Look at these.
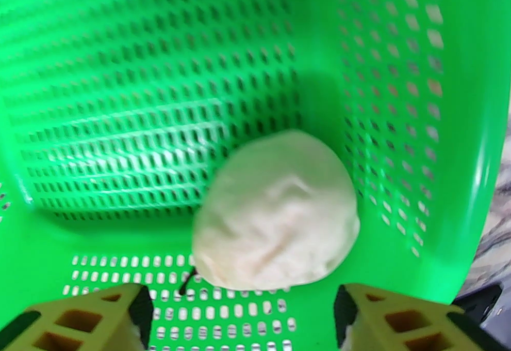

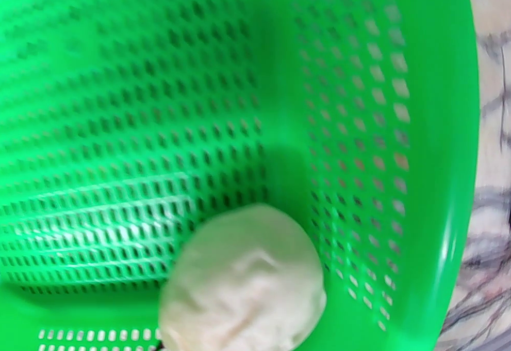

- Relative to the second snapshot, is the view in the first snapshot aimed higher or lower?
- Lower
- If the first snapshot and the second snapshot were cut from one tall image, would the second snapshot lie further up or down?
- Up
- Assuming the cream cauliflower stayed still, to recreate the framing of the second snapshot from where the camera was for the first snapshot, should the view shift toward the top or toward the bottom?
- Toward the top
